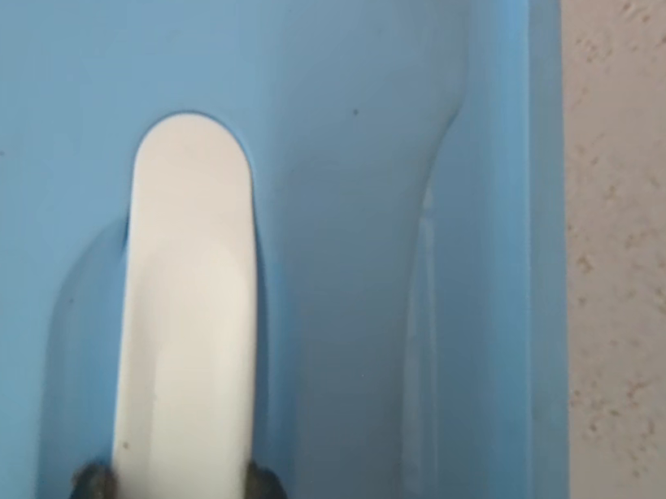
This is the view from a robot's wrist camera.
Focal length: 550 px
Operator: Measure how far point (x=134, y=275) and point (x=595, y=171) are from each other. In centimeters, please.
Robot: ~34.8 cm
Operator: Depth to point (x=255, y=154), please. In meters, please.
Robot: ~0.109 m
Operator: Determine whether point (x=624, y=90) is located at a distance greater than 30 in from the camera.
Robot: no
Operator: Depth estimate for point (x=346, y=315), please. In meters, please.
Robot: ~0.132 m
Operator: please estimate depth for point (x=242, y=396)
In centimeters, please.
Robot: ~9.6 cm
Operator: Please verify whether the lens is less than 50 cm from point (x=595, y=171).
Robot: yes
